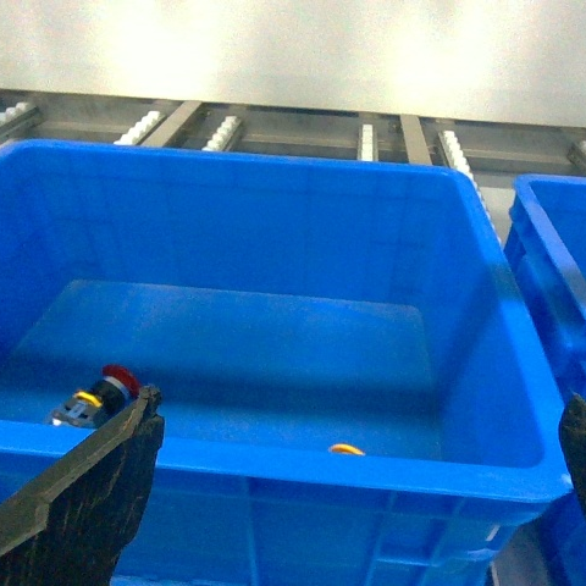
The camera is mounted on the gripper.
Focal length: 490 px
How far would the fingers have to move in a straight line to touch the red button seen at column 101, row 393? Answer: The gap is 349 millimetres.
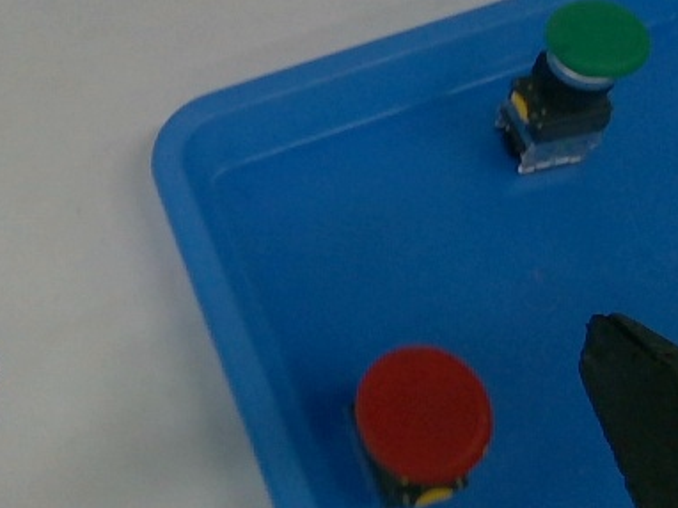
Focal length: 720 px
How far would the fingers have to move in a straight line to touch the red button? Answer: The gap is 122 millimetres.
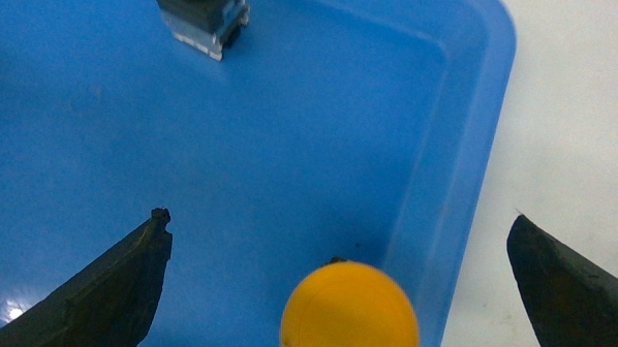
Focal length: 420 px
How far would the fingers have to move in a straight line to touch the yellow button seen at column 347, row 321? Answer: The gap is 31 millimetres.
